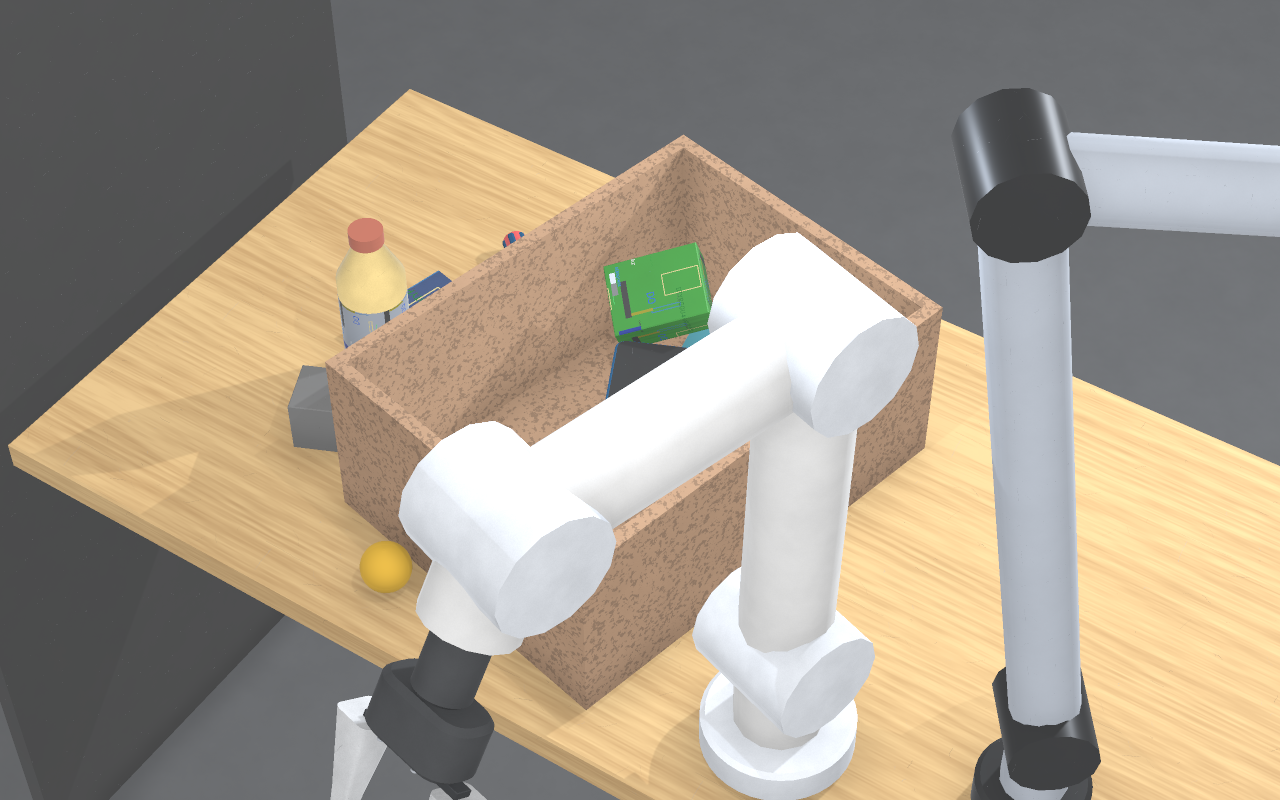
- Quick one: depth of the box at (659, 295), in metres?
= 2.00
- How far does the ball at (385, 566) lie from the point of view of this shot, in metres?
= 1.91
- Range to pixel (1087, 235), in metres?
= 3.29
- What's nearer the camera in this picture, pixel (157, 362) or pixel (1102, 317)?
= pixel (157, 362)
- Tell me how far into the scene pixel (151, 692) sits, measured from the camera. Give it in metres.
= 2.63
- What's the camera depth reading for pixel (965, 21), in metres?
= 3.62
- Where along the depth axis is pixel (1084, 467), counting from the camera, in metres?
= 2.03
